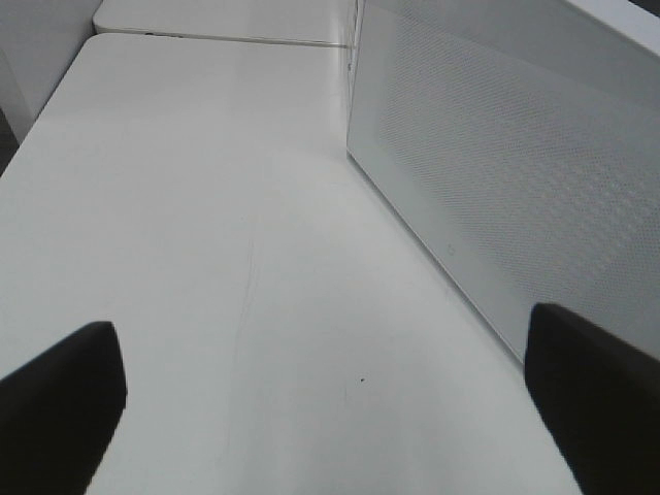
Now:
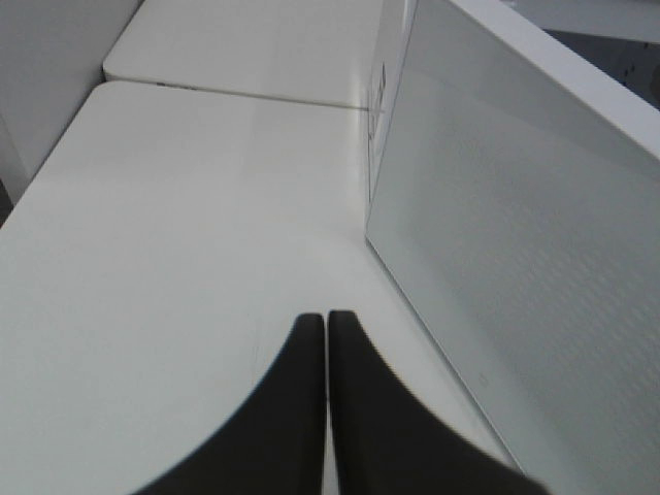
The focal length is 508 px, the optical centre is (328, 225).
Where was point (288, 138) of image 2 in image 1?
[272, 75]
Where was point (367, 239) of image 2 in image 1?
[349, 154]
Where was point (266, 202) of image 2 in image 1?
[254, 130]
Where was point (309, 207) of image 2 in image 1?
[294, 132]
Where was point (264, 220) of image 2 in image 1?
[253, 144]
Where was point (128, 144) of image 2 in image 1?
[122, 87]
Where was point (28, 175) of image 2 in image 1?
[32, 116]
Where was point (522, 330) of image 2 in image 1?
[477, 196]
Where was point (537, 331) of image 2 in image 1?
[489, 192]
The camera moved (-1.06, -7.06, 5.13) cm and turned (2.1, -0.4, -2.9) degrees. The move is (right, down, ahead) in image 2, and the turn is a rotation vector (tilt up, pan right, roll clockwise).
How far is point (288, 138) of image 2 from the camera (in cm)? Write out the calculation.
Match in image 1: (272, 75)
Lens distortion: small
Corrected for the turn = (272, 75) rotated by (-2.1, 0.4, 2.9) degrees = (283, 93)
Disparity in y = 93 - 138 = -45 px
Pixels from centre = 93 - 225 = -132 px
Depth = (focal length * move down - pixels from centre * move ahead) / disparity = (508 * (-7.06) - (-132) * 5.13) / (-45) = (-3586.48 - (-677.16)) / (-45) = -2909.32 / (-45) = 64.7 cm
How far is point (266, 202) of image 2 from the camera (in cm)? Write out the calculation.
Match in image 1: (254, 130)
Lens distortion: small
Corrected for the turn = (254, 130) rotated by (-2.1, 0.4, 2.9) degrees = (262, 146)
Disparity in y = 146 - 202 = -56 px
Pixels from centre = 146 - 225 = -79 px
Depth = (focal length * move down - pixels from centre * move ahead) / disparity = (508 * (-7.06) - (-79) * 5.13) / (-56) = (-3586.48 - (-405.27)) / (-56) = -3181.21 / (-56) = 56.8 cm
